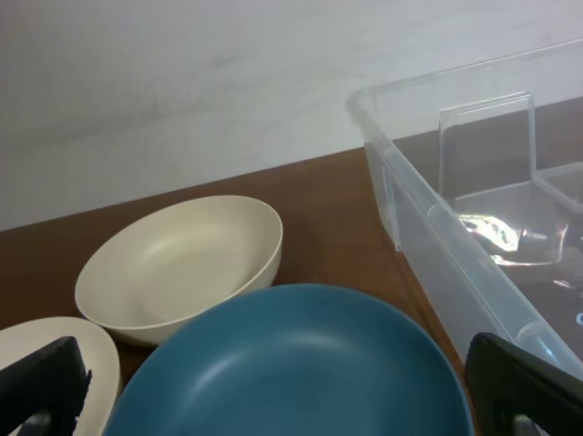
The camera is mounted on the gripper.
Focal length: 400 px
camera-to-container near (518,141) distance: 413 millimeters
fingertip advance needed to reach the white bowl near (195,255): 314 millimeters
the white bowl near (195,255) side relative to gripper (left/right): left
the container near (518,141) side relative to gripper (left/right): right
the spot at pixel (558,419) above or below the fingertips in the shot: below
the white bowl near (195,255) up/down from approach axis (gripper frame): 167 millimeters down
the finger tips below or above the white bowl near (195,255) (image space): below
